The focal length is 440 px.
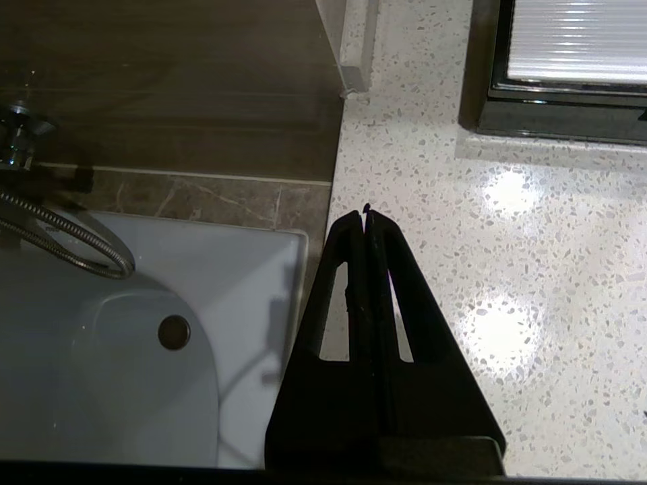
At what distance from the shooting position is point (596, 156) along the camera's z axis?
30.2 centimetres

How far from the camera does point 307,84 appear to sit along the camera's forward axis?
337 millimetres

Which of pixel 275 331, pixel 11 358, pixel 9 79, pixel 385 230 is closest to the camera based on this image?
pixel 385 230

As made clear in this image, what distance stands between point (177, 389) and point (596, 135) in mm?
955

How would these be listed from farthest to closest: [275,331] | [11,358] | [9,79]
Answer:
[11,358] → [275,331] → [9,79]

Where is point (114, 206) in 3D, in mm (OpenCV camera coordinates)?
(-317, -55, 666)

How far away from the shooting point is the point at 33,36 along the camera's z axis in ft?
1.06

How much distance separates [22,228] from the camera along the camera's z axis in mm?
603

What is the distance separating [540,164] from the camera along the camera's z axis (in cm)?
30.9

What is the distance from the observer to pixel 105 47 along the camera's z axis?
32.5cm

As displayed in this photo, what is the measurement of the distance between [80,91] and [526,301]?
1.379ft

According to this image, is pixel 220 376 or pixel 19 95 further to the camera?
pixel 220 376

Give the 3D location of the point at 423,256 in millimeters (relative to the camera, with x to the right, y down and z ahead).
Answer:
(71, 10, 314)

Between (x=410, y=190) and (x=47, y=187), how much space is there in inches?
24.84

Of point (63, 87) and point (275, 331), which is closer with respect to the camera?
point (63, 87)

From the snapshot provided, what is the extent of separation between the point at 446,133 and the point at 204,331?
41.1 centimetres

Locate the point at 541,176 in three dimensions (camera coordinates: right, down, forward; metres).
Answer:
(0.153, -0.047, 0.307)

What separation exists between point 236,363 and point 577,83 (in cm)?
47.6

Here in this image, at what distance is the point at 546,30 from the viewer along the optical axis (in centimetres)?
26.0

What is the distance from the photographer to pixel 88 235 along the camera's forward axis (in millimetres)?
524

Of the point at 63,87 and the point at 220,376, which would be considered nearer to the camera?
the point at 63,87

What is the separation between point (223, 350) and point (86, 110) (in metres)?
0.32

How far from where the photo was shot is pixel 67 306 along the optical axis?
965 millimetres
